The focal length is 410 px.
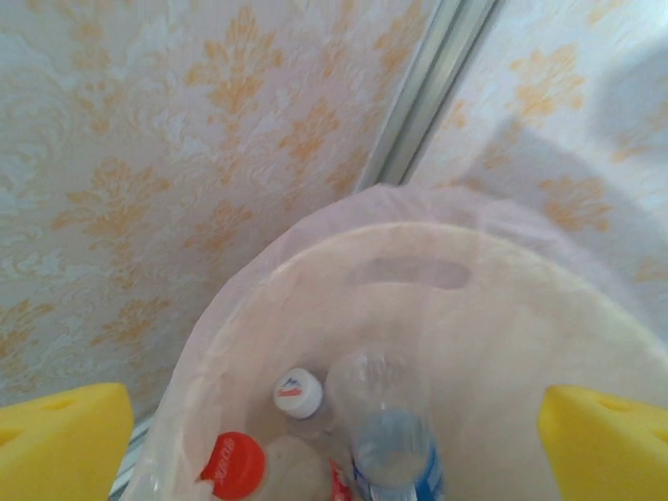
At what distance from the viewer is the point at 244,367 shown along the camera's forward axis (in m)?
0.205

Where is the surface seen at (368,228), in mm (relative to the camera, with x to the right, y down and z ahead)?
(21, -12, 214)

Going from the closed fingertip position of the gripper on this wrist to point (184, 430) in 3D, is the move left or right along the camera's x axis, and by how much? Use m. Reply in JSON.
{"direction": "left", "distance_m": 0.048}

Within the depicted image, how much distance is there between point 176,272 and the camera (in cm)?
29.2

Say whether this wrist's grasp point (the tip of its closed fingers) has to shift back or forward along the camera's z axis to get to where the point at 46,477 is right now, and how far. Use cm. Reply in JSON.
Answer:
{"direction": "back", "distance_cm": 2.5}

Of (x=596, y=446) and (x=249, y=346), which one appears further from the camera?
(x=249, y=346)

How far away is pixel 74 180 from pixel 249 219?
0.468ft

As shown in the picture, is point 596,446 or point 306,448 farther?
point 306,448

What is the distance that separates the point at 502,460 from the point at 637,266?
17.7 centimetres

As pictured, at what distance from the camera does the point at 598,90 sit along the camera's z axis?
10.89 inches

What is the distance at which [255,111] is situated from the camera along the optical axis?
23.5cm

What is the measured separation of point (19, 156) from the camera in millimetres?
157

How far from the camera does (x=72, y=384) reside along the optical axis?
0.296 meters

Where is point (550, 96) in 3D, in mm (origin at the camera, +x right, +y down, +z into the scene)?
(162, -113, 298)

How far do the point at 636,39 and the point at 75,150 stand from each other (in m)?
0.322

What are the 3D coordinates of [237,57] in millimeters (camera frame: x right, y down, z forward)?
(-45, -95, 199)

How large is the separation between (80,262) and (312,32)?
0.581 feet

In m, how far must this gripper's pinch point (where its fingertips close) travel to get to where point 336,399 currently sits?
0.214

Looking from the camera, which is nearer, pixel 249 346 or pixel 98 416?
pixel 98 416

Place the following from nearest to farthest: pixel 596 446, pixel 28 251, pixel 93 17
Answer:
pixel 596 446 → pixel 93 17 → pixel 28 251

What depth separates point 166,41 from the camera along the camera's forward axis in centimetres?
16.8

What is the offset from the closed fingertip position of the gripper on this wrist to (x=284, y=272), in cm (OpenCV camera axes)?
(-2.1, -2.5, 9.0)

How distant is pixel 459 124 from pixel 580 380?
220mm

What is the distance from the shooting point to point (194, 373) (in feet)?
0.466

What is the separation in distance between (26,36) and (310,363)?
0.236 m

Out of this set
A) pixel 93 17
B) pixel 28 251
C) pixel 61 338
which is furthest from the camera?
pixel 61 338

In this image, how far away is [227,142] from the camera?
0.236 m
